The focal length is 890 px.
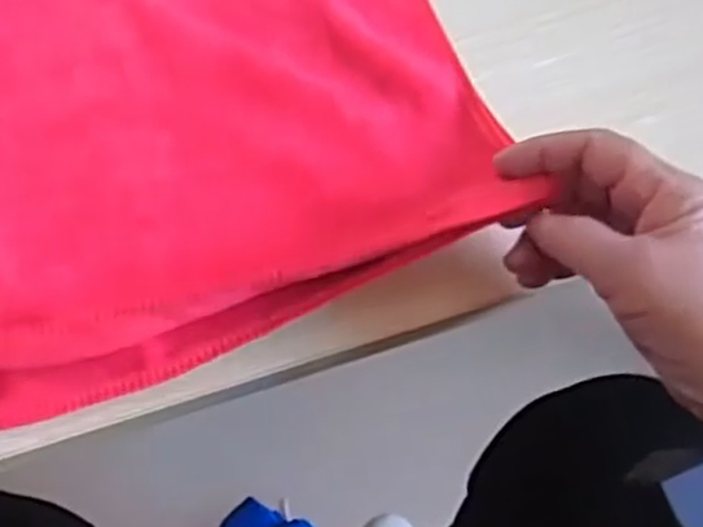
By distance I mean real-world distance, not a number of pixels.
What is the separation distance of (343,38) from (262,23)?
4.5 centimetres

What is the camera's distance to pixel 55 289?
39.8 cm

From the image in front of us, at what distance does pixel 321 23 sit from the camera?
1.590ft

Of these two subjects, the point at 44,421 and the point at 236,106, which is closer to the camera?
the point at 44,421

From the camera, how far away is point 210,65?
0.46m

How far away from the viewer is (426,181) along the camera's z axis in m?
0.43

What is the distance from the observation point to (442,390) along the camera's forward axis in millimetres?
1151

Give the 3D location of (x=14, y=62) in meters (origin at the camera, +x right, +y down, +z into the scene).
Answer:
(-0.178, -0.107, 0.453)

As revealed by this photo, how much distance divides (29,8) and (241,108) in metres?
0.14

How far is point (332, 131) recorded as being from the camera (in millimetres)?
454

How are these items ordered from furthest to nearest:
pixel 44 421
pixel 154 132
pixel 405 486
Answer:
pixel 405 486
pixel 154 132
pixel 44 421

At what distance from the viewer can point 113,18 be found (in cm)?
47.4

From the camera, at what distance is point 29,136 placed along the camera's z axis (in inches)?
17.19

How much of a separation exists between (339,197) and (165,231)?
0.09 m

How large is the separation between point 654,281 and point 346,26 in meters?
0.23

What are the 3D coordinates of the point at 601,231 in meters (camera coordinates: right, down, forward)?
(0.096, -0.013, 0.362)

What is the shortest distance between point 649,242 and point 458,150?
0.408 ft

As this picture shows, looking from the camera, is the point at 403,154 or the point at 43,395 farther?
the point at 403,154

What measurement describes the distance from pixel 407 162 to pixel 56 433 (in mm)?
208

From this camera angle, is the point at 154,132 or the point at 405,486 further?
the point at 405,486

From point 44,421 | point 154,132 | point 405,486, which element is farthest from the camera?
point 405,486

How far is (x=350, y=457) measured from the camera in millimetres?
1189

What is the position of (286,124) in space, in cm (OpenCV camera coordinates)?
(-3.4, -7.1, 45.4)
